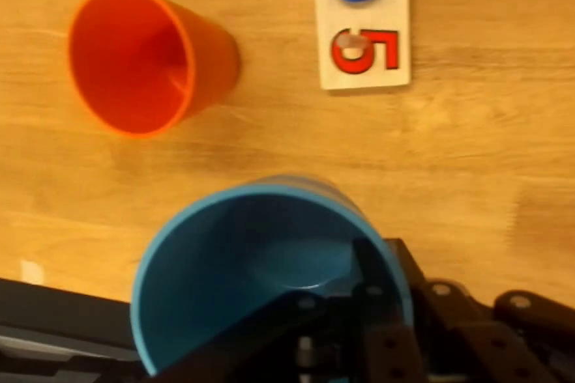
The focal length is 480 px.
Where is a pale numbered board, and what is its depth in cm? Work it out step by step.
Position in the image: (374, 66)
Endpoints: (317, 36), (409, 34)
Size in pixels = sqrt((409 - 317)^2 + (36 - 34)^2) = 92 px
Physical size: about 5.4 cm
Depth = focal length * physical size / size in pixels = 480 * 5.4 / 92 = 28.2 cm
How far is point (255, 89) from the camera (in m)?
0.322
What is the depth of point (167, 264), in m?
0.149
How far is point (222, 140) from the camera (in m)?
0.341
